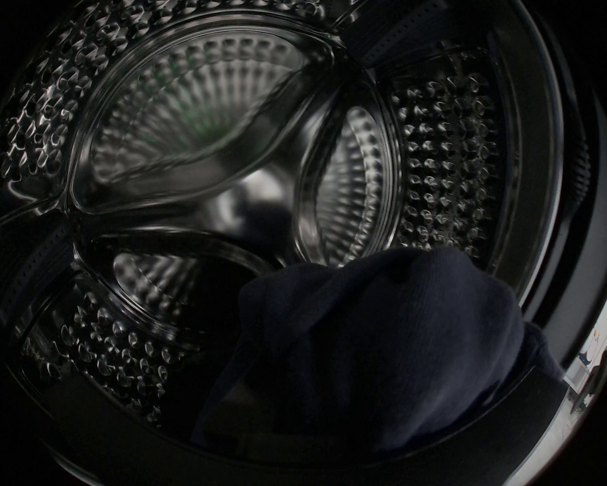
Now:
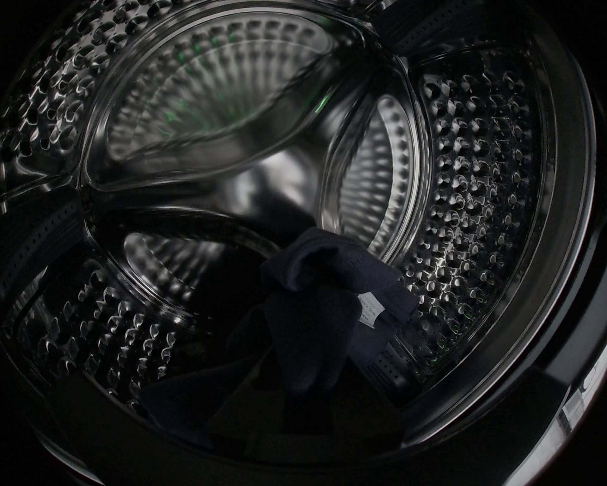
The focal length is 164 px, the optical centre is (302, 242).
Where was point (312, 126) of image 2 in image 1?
[287, 142]
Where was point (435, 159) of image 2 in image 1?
[406, 163]
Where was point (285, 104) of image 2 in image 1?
[262, 122]
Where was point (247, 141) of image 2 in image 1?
[226, 161]
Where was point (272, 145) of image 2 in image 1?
[250, 163]
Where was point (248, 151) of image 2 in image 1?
[228, 170]
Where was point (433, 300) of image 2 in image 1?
hidden
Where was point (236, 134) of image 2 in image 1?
[215, 155]
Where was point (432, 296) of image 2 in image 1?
hidden
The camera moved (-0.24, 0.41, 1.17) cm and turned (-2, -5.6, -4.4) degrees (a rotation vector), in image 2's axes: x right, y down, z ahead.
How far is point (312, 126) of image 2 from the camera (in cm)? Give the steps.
In image 1: (287, 142)
Lens distortion: too large to triangulate
Estimated depth: about 13.5 cm
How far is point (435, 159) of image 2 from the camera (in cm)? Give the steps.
In image 1: (406, 163)
Lens distortion: too large to triangulate
Estimated depth: about 20.3 cm
